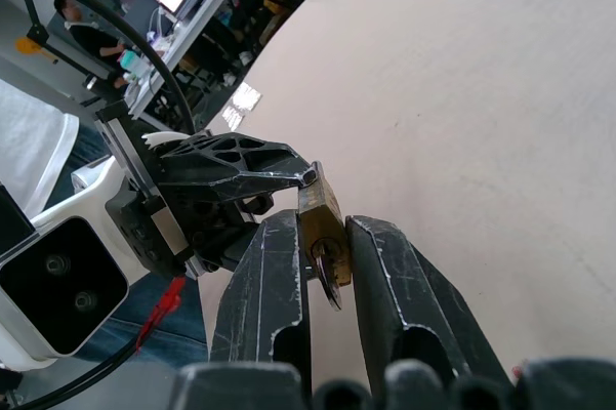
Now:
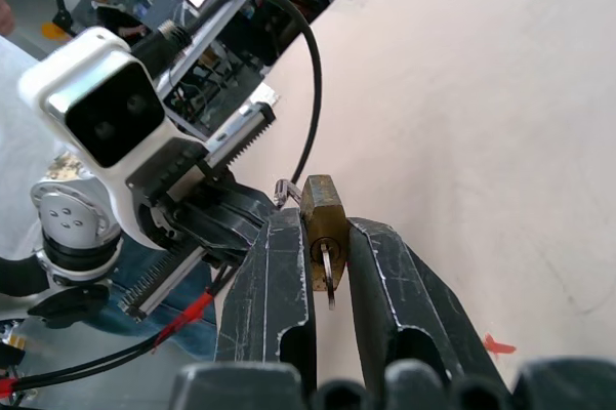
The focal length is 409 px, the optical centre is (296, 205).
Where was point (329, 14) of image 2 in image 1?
[308, 5]
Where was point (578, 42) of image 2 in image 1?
[593, 7]
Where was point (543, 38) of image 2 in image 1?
[550, 7]
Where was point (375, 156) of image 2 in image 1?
[369, 152]
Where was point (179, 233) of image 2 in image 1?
moved
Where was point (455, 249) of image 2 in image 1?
[472, 255]
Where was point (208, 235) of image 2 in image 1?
moved
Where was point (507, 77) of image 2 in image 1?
[512, 54]
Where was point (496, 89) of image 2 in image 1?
[500, 68]
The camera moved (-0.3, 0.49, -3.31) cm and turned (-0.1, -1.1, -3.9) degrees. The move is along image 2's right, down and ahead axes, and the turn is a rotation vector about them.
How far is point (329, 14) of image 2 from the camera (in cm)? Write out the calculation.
Match in image 1: (308, 5)
Lens distortion: small
With the camera's turn undone = (308, 5) rotated by (0.1, 1.1, 3.9) degrees = (330, 5)
Disparity in y = 5 − 14 = -9 px, too small to triangulate
Depth ≈ 61.2 cm
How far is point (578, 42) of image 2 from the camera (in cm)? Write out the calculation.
Match in image 1: (593, 7)
Lens distortion: small
With the camera's turn undone = (593, 7) rotated by (0.1, 1.1, 3.9) degrees = (619, 24)
Disparity in x = 619 − 578 = 41 px
Pixels from centre = 619 − 296 = 323 px
Depth = (focal length × move right − pixels from centre × move ahead) ÷ disparity = (409 × (-0.3) − 323 × (-3.31)) ÷ 41 = (-122.7 − (-1069.13)) ÷ 41 = 946.43 ÷ 41 = 23.1 cm
